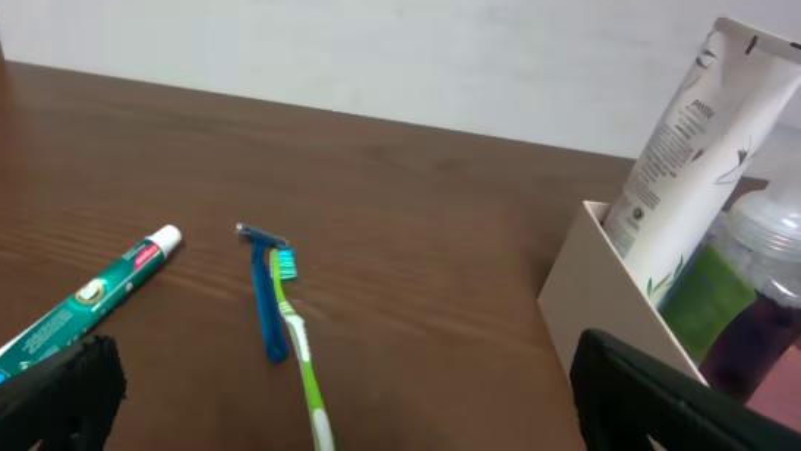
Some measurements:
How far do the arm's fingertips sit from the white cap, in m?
0.279 metres
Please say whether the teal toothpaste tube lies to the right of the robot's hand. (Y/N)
N
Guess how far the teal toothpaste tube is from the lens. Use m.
0.275 metres
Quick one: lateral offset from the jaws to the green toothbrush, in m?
Left 0.040 metres
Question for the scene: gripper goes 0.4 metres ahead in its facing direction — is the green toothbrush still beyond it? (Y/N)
N
